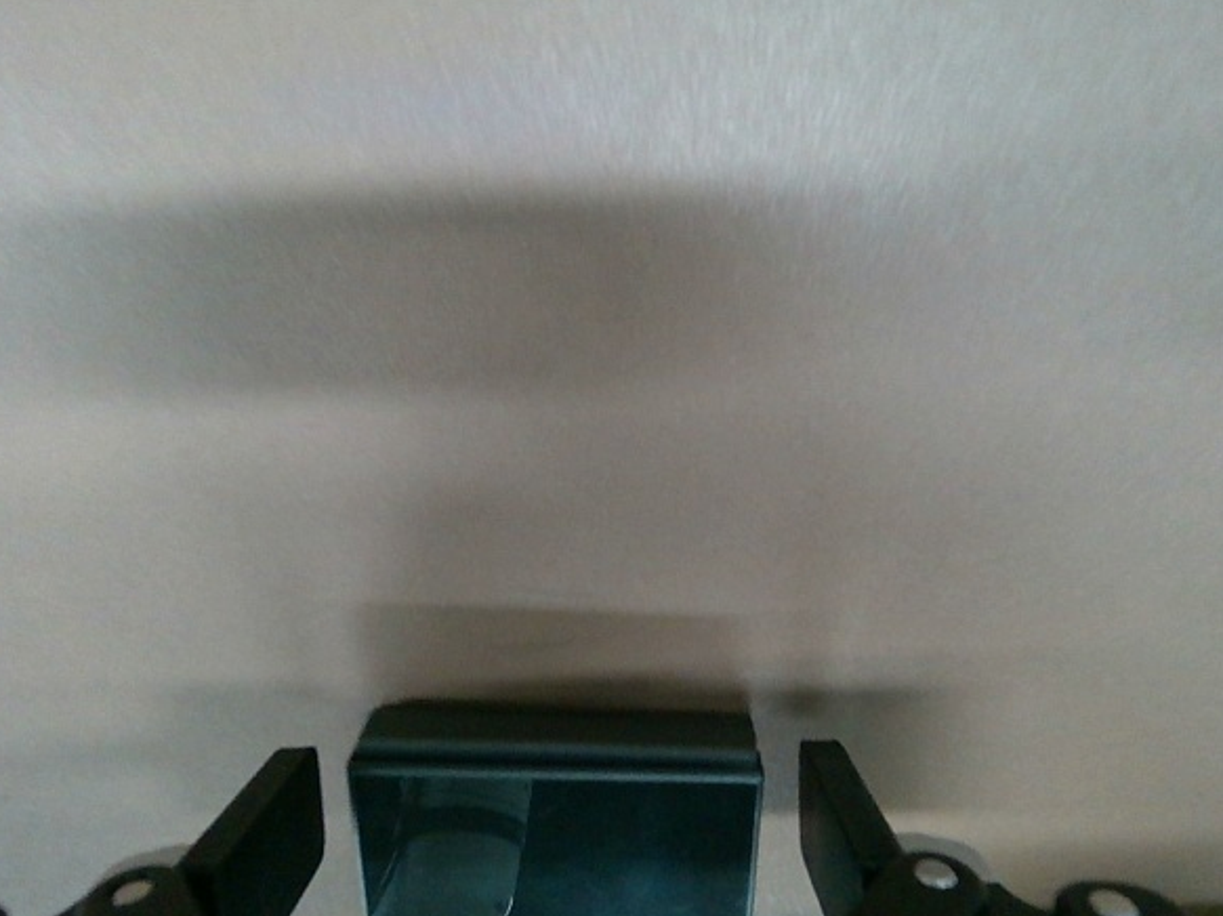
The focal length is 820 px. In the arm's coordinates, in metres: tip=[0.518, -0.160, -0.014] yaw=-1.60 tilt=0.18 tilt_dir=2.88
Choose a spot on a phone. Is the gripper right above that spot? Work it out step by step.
Phone: pixel (555, 828)
Where the gripper would land: (561, 759)
Error right in the picture: about 0.002 m
Error up in the picture: about 0.006 m, after correcting for the viewing angle (in raw pixels, the point is below the landing spot)
Picture right, in the arm's axes = (cos(yaw), sin(yaw)) = (cos(-1.60), sin(-1.60)) = (-0.029, -1.000)
Picture up, in the arm's axes = (-sin(yaw), cos(yaw)) = (1.000, -0.029)
Move = error right * picture right + error up * picture up = 0.002 * (-0.029, -1.000) + 0.006 * (1.000, -0.029) = (0.006, -0.002) m
Goal = tip + move = (0.518, -0.160) + (0.006, -0.002) = (0.524, -0.162) m
Length of the move = sqrt(0.006^2 + (-0.002)^2) = 0.006 m
Lined up (within 0.02 m)? 0.006 < 0.02, so yes
